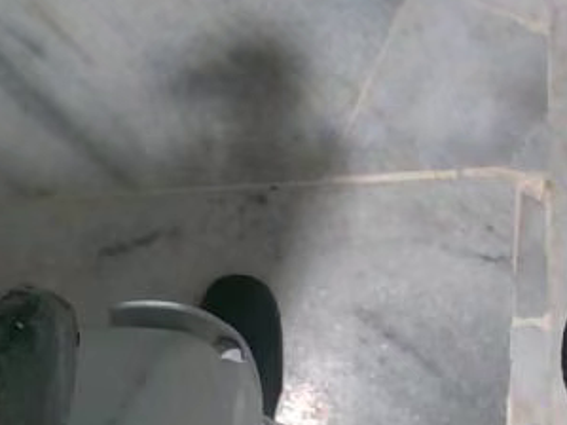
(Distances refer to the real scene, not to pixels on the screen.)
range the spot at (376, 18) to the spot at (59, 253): 31.9 cm.
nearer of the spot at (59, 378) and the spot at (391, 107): The spot at (59, 378).
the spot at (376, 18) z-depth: 63.6 cm.
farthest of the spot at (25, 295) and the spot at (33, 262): The spot at (33, 262).
